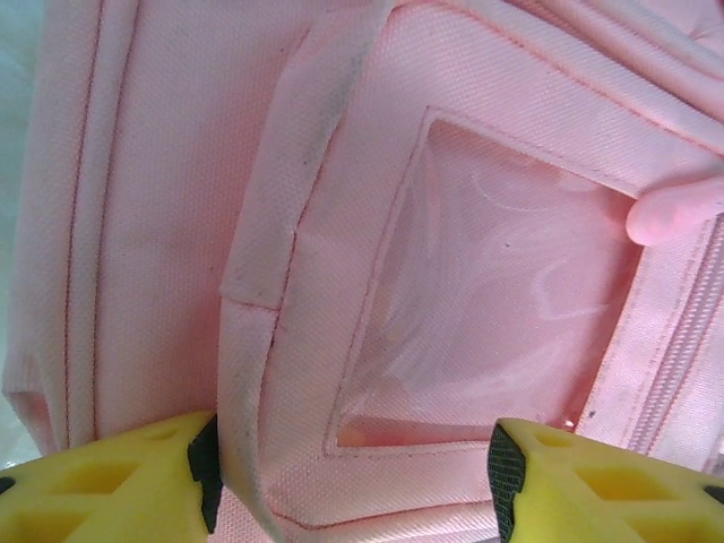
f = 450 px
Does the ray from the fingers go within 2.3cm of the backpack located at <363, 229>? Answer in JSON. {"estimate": false}
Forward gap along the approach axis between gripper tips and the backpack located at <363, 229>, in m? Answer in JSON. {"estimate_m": 0.007}
